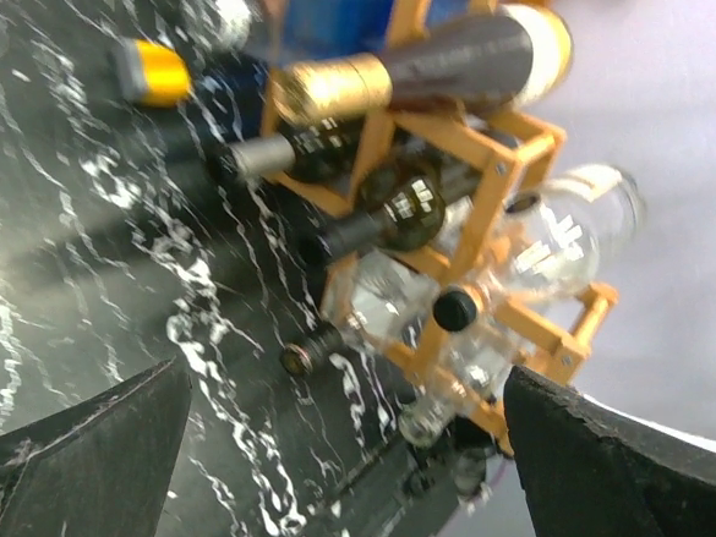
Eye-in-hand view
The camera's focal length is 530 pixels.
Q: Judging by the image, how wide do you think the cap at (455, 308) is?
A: 2.7 centimeters
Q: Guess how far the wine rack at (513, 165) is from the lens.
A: 36.4 centimeters
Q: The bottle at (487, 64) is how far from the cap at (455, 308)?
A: 16.8 centimeters
